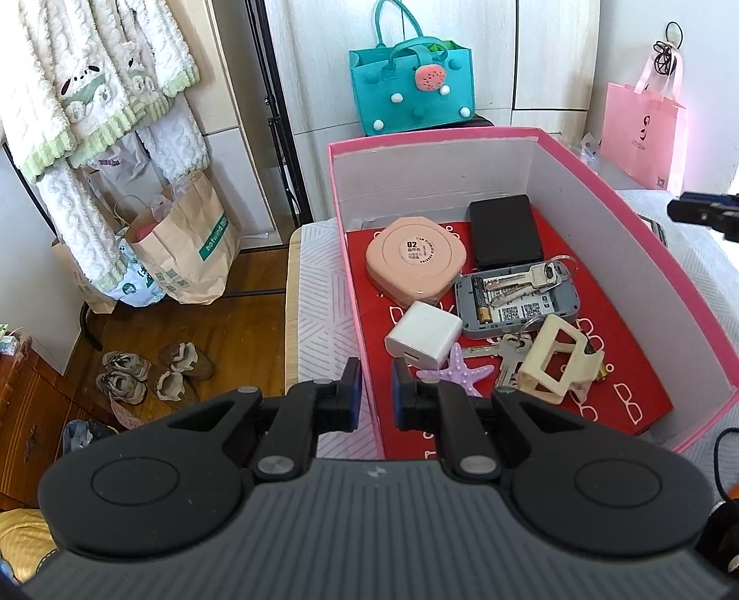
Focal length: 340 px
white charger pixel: column 424, row 336
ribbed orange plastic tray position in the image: no ribbed orange plastic tray in view
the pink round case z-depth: 27 cm
